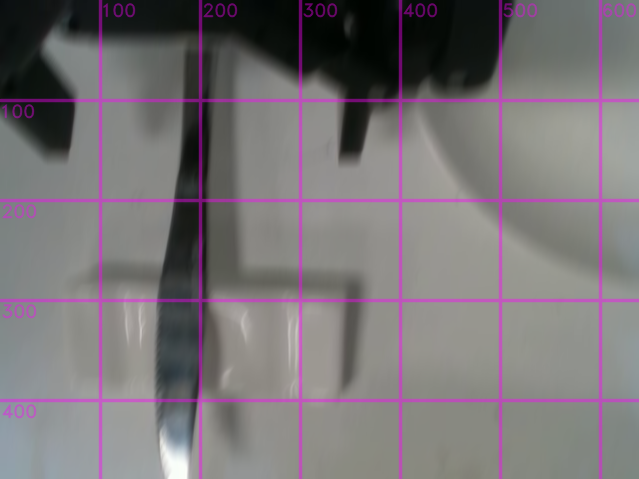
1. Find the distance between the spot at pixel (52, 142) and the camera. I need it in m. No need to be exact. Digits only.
0.16
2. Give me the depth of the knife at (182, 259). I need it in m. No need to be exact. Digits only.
0.21
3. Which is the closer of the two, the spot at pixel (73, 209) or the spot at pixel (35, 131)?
spot at pixel (35, 131)
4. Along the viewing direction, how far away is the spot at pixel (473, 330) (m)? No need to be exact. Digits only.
0.22
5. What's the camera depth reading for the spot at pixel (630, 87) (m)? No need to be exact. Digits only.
0.20
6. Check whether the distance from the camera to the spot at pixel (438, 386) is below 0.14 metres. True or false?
false
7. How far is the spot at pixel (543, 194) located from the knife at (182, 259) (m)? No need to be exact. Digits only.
0.12
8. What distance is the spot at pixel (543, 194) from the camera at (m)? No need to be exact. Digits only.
0.20
